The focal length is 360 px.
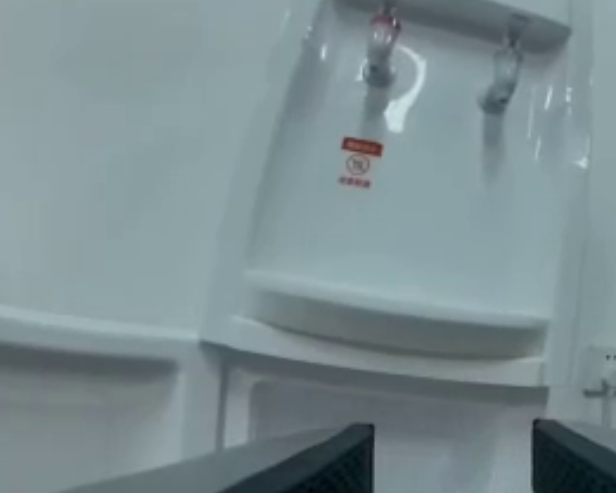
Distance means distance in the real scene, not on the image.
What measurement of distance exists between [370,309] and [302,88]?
0.199 meters

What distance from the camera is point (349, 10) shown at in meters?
0.325

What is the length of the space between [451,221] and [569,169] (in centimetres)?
11.5

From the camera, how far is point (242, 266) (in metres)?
0.284

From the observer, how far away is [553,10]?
0.254 metres

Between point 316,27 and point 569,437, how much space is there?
354 millimetres

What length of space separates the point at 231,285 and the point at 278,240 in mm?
50

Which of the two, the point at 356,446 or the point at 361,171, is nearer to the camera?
the point at 356,446

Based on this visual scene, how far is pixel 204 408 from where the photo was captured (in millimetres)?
298

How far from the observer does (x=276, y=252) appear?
0.976 feet

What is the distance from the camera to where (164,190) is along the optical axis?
1.612 ft

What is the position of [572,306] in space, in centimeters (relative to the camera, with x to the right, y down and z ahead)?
(20.4, 5.2, 22.8)

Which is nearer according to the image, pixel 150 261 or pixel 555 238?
pixel 555 238

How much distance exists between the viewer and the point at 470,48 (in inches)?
11.85

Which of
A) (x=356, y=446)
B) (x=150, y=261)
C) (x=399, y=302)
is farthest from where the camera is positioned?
(x=150, y=261)

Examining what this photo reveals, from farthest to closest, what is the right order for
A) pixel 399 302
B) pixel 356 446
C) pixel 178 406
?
1. pixel 178 406
2. pixel 399 302
3. pixel 356 446

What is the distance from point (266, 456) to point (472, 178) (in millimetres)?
270

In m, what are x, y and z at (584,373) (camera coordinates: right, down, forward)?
(0.437, 0.225, 0.452)

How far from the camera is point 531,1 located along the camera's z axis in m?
0.259

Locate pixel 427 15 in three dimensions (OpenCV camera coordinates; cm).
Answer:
(10.1, -23.2, 30.6)

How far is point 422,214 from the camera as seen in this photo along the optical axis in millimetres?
291

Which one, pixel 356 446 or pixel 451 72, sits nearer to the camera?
pixel 356 446
